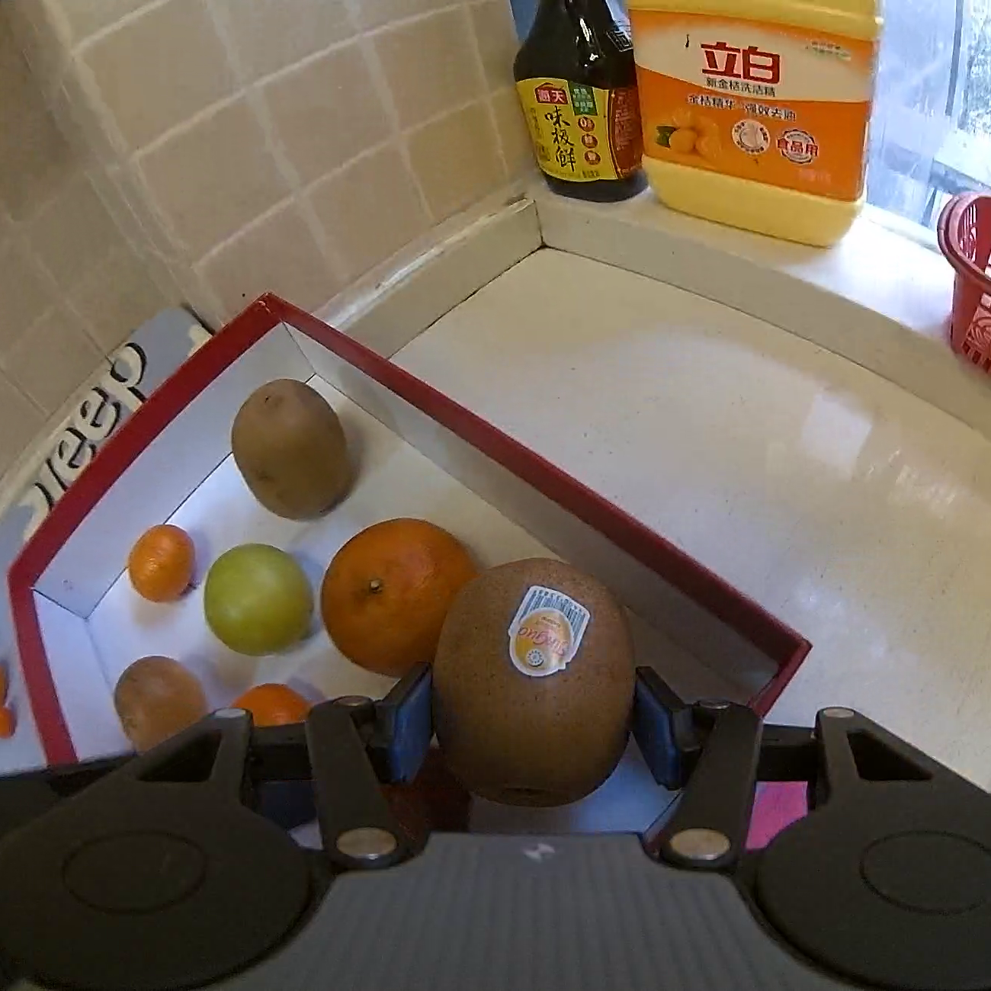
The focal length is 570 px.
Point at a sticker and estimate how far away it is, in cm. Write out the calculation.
Pixel: (548, 630)
Edges: (525, 674), (565, 595)
Size in pixels = sqrt((565 - 525)**2 + (674 - 595)**2) = 89 px
Real size ~ 1.8 cm
Distance = focal length * real size / size in pixels = 570 * 1.8 / 89 = 11.5 cm
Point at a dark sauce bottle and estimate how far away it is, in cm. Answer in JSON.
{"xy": [584, 115], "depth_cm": 29.1}
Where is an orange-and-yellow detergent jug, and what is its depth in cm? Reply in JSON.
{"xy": [759, 123], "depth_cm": 23.7}
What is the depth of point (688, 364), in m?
0.317
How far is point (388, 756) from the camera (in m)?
0.093
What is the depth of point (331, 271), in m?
0.307
